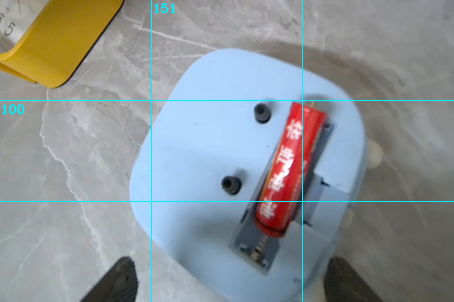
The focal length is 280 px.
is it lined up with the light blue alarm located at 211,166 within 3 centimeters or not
yes
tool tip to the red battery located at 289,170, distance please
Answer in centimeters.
4 centimeters
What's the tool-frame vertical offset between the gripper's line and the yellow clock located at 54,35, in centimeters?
up 4 centimeters
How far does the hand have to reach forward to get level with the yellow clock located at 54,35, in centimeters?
14 centimeters
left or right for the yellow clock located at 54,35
left
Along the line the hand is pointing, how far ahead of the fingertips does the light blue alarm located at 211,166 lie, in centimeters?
3 centimeters
